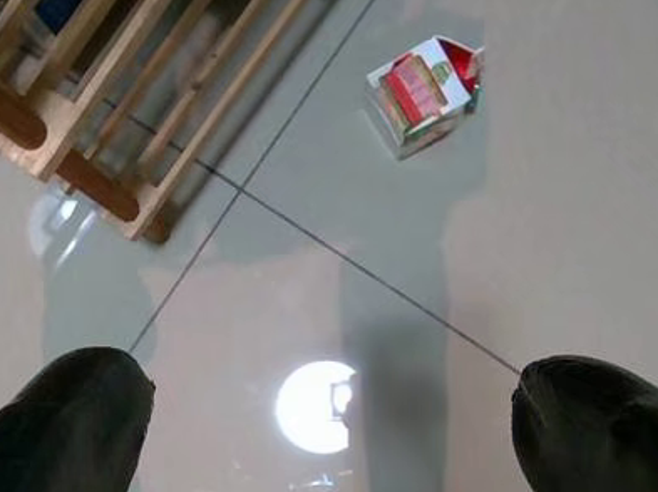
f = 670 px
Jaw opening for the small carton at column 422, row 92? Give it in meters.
Around 0.116 meters, I'd say.

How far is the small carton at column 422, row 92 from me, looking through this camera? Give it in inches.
It's 24.3 inches away.

